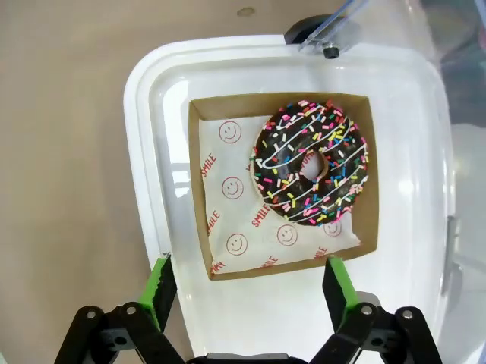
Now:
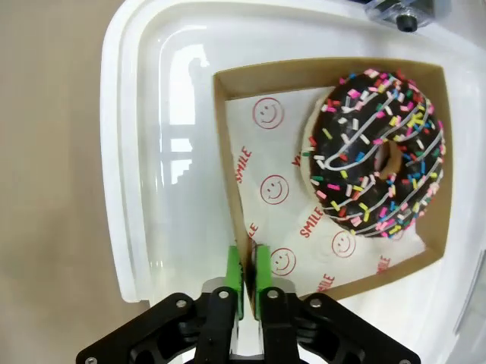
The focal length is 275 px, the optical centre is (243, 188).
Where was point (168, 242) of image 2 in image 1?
[183, 232]
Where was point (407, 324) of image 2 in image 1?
[391, 291]
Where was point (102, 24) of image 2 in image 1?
[118, 81]
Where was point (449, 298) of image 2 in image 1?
[425, 264]
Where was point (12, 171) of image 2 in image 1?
[54, 195]
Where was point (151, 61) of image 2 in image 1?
[159, 106]
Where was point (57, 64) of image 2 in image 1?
[86, 111]
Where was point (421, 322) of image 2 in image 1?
[405, 289]
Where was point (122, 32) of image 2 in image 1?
[138, 88]
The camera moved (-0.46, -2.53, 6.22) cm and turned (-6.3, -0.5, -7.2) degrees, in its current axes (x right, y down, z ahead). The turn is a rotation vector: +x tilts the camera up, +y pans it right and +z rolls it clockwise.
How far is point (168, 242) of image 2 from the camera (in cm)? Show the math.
Same point in image 1: (183, 232)
Lens distortion: small
Corrected for the turn = (183, 232) rotated by (6.3, 0.5, 7.2) degrees = (183, 194)
Shift in y = 194 - 242 = -48 px
Pixels from centre = 194 - 188 = 6 px
Depth = (focal length * move down - pixels from centre * move ahead) / shift = (275 * (-2.53) - 6 * 6.22) / (-48) = (-695.75 - 37.32) / (-48) = -733.07 / (-48) = 15.3 cm
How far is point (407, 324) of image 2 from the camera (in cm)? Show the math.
Same point in image 1: (391, 291)
Lens distortion: too large to triangulate
Depth: about 20.6 cm
